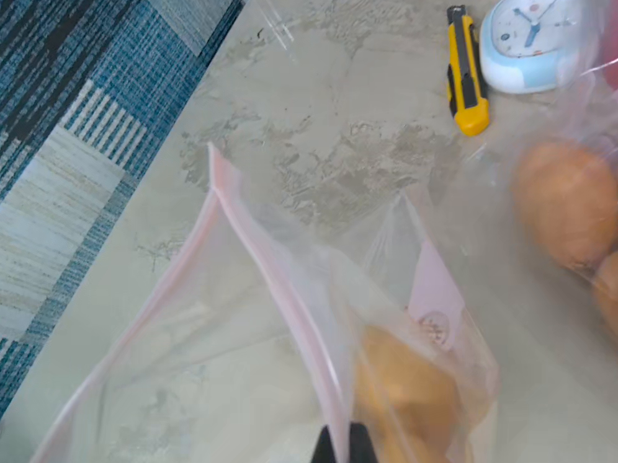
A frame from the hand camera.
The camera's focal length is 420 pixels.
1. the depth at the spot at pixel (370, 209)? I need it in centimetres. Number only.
40.5
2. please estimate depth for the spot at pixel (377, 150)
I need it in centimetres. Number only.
43.1
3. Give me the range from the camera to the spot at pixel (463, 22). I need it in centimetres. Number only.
42.6
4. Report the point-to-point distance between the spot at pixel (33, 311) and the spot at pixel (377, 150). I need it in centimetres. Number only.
50.8
